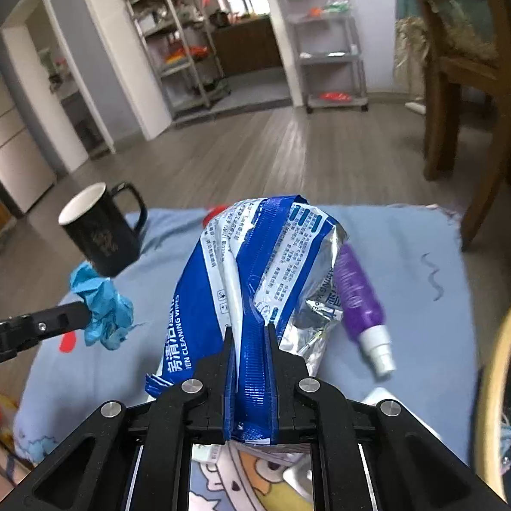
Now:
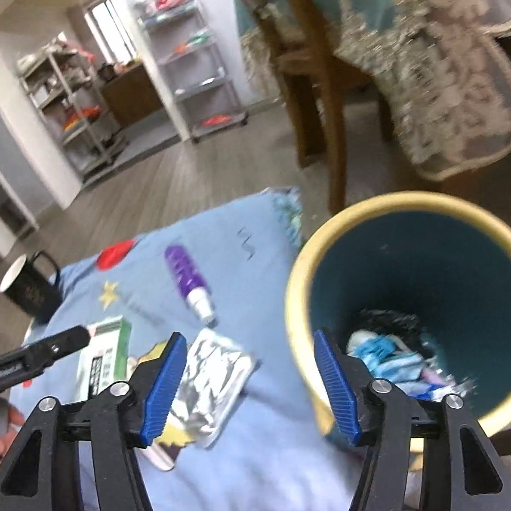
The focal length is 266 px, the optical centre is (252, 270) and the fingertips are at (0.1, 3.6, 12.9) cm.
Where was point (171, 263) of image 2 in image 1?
[340, 273]
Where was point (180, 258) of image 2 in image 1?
[353, 271]
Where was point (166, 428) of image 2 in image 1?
[284, 490]
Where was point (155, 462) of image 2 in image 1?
out of view
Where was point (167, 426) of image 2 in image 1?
[285, 486]
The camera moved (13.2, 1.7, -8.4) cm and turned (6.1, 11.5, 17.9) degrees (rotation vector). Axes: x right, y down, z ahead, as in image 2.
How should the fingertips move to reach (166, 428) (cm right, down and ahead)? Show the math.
Match in image 1: (284, 490)
Lens distortion: too large to triangulate
Depth by eye: about 20.6 cm
Right of the camera: about -8.0 cm
Down from the camera: about 14.8 cm
From the fingertips = (right, down, depth) - fingertips = (-8.0, 14.8, 20.6) - (0.1, 3.6, 12.9) = (-8.1, 11.2, 7.7) cm
Between the fingers? no
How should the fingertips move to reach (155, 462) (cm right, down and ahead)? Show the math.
Match in image 1: out of view, so can't triangulate
Depth by eye: about 18.7 cm
Right of the camera: about -9.0 cm
Down from the camera: about 17.9 cm
From the fingertips = (right, down, depth) - fingertips = (-9.0, 17.9, 18.7) - (0.1, 3.6, 12.9) = (-9.1, 14.3, 5.8) cm
Between the fingers? no
